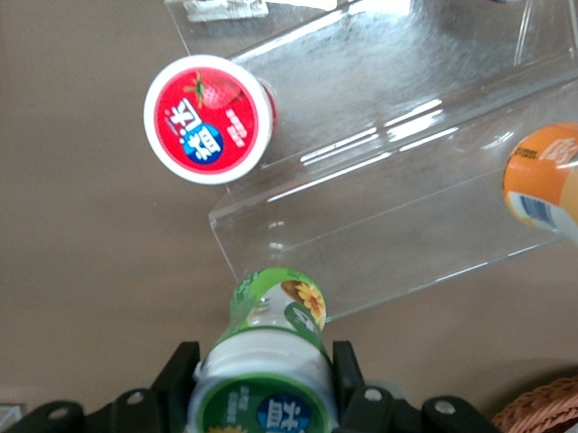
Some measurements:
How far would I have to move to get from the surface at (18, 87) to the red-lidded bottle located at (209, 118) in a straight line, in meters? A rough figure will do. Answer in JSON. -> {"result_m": 0.27}
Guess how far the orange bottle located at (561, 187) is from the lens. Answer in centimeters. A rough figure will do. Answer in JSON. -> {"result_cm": 14}
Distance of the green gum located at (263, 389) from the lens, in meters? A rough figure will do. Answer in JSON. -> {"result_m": 0.13}
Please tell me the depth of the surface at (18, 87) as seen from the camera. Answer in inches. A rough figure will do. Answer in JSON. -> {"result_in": 13}
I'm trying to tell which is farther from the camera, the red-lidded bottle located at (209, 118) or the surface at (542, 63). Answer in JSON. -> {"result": "surface at (542, 63)"}
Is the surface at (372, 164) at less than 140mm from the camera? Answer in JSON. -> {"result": false}
